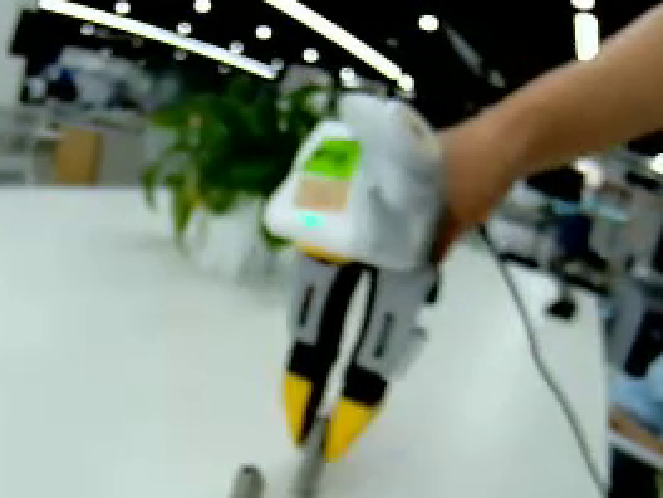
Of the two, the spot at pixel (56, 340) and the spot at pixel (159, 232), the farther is the spot at pixel (159, 232).
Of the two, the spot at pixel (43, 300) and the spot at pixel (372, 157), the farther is the spot at pixel (43, 300).
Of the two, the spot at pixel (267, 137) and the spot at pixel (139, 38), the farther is the spot at pixel (139, 38).
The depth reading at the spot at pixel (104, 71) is 521.9 cm.
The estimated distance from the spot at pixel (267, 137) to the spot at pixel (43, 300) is 36.5 cm.
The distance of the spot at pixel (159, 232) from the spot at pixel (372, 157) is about 78.0 cm.
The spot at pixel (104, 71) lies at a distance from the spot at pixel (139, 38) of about 60.0 cm.
